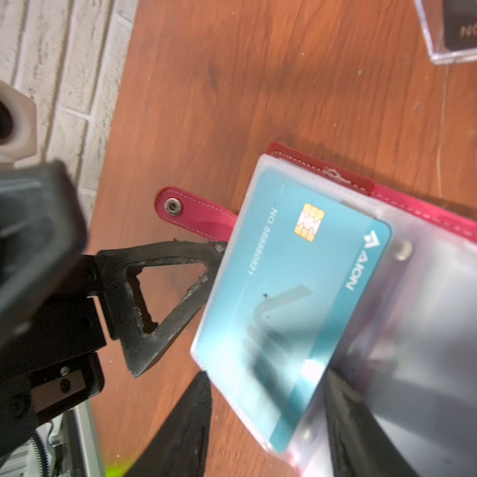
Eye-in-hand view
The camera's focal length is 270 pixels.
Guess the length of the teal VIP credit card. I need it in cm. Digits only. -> 8.9
